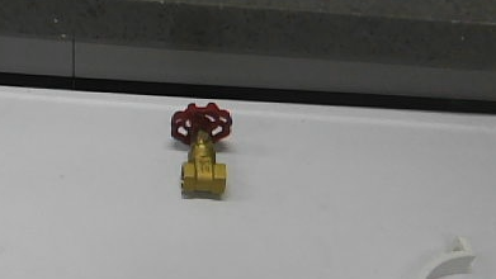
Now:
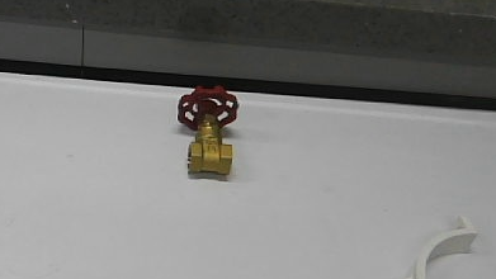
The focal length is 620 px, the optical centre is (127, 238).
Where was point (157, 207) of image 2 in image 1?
[150, 231]
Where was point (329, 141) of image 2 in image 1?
[325, 153]
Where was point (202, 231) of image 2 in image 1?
[195, 256]
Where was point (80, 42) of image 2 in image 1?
[70, 54]
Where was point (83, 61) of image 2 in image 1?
[74, 72]
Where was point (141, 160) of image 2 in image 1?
[134, 179]
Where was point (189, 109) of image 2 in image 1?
[182, 125]
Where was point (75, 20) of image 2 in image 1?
[64, 35]
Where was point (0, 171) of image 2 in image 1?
out of view
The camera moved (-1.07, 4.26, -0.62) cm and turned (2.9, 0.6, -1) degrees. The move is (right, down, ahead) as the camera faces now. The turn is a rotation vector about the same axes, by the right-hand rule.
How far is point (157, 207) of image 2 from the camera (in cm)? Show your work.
Same point in image 1: (150, 231)
Lens distortion: small
With the camera's turn undone = (150, 231) rotated by (-2.9, -0.6, 1) degrees = (143, 263)
Shift in y = 263 - 207 = 56 px
Pixels from centre = 263 - 238 = 25 px
Depth = (focal length * move down - pixels from centre * move ahead) / shift = (620 * 4.26 - 25 * (-0.62)) / 56 = (2641.2 - (-15.5)) / 56 = 2656.7 / 56 = 47.4 cm
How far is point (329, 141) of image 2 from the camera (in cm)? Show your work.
Same point in image 1: (325, 153)
Lens distortion: small
With the camera's turn undone = (325, 153) rotated by (-2.9, -0.6, 1) degrees = (318, 188)
Shift in y = 188 - 141 = 47 px
Pixels from centre = 188 - 238 = -50 px
Depth = (focal length * move down - pixels from centre * move ahead) / shift = (620 * 4.26 - (-50) * (-0.62)) / 47 = (2641.2 - 31) / 47 = 2610.2 / 47 = 55.5 cm
